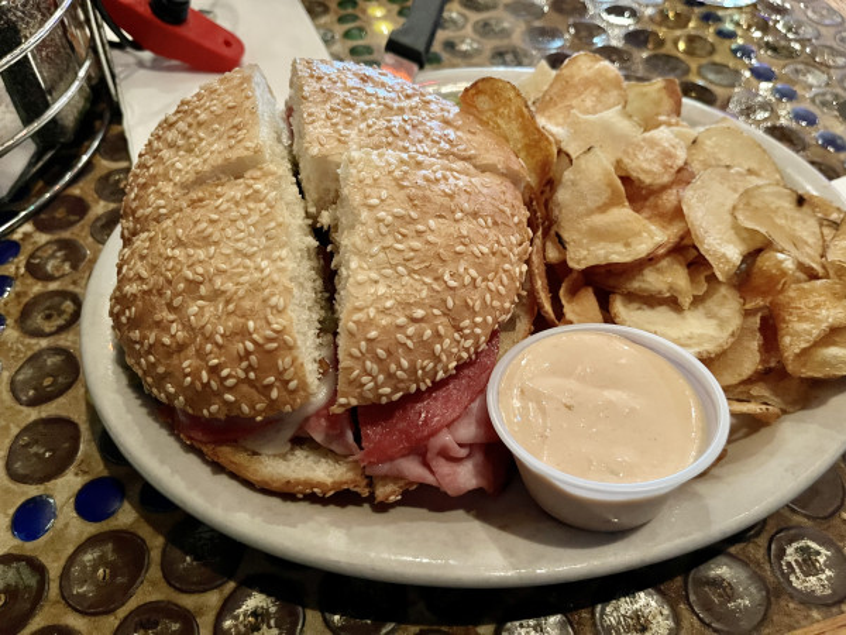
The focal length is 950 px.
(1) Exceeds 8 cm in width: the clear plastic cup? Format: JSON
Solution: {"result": false}
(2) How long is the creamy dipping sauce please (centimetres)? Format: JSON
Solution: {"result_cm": 6.0}
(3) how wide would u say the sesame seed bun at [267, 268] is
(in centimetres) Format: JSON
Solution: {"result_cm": 13.1}
